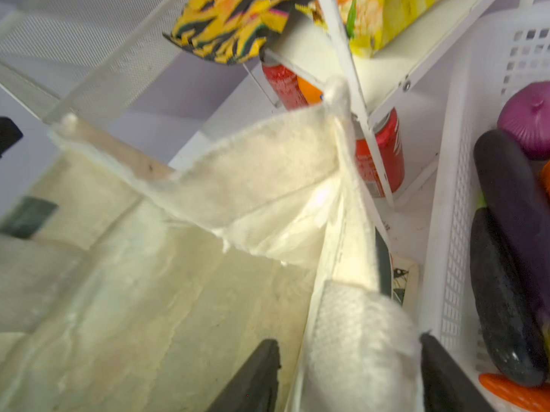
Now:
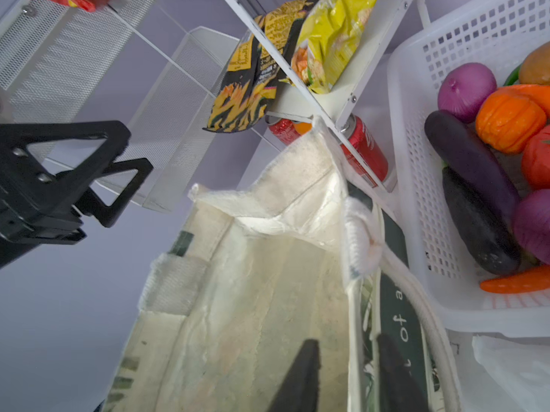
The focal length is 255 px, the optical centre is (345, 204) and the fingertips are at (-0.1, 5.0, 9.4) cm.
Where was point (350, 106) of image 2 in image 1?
[398, 96]
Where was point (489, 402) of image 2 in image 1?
out of view
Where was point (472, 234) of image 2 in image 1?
[497, 317]
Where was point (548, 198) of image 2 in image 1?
out of view
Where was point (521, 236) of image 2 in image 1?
out of view
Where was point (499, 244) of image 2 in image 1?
[526, 342]
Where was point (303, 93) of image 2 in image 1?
[338, 47]
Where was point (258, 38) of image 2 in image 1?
out of view
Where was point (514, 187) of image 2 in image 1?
out of view
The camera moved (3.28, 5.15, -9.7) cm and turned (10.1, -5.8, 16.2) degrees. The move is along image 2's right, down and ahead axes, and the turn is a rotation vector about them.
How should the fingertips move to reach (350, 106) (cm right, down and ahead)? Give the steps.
Same point in image 1: (398, 96)
Lens distortion: small
With the camera's turn undone = (398, 96) rotated by (-10.1, 5.8, -16.2) degrees = (396, 130)
Disparity in x = 396 − 350 = 46 px
Pixels from centre = 396 − 345 = 51 px
Depth = (focal length × move right − pixels from centre × move ahead) / disparity = (255 × 3.28 − 51 × (-9.7)) / 46 = (836.4 − (-494.7)) / 46 = 1331.1 / 46 = 28.9 cm
Right of the camera ≈ 0.5 cm
Down from the camera ≈ -10.4 cm
From the fingertips = (right, down, depth) − fingertips = (0.5, -10.4, 28.9) − (-0.1, 5.0, 9.4) = (0.6, -15.4, 19.5) cm
Between the fingers? no
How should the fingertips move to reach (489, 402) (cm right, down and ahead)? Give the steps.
Same point in image 1: out of view, so can't triangulate
Estimated depth ≈ 24.6 cm
Right of the camera ≈ 13.9 cm
Down from the camera ≈ 18.0 cm
From the fingertips = (right, down, depth) − fingertips = (13.9, 18.0, 24.6) − (-0.1, 5.0, 9.4) = (14.0, 13.0, 15.2) cm
Between the fingers? no
